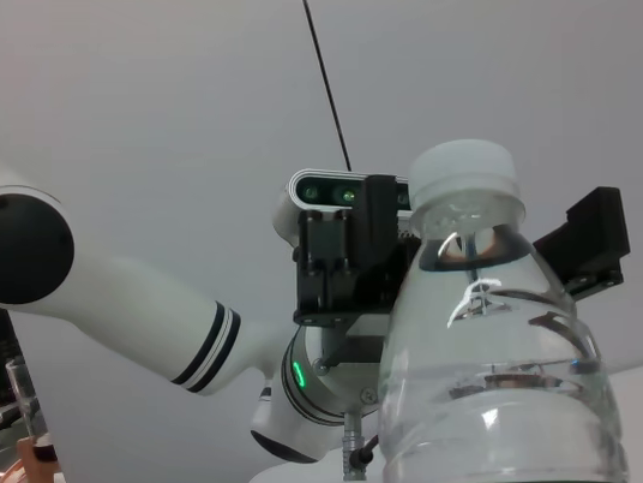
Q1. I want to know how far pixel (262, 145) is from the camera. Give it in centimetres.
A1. Maybe 78.2 centimetres.

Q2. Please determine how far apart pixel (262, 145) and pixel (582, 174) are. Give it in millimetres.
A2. Approximately 349 millimetres.

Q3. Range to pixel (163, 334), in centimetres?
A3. About 41.8 centimetres from the camera.

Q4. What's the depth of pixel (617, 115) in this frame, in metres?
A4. Around 0.786 metres.

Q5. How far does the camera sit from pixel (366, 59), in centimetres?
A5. That's 77.6 centimetres.

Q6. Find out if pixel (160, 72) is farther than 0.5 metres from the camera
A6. Yes.

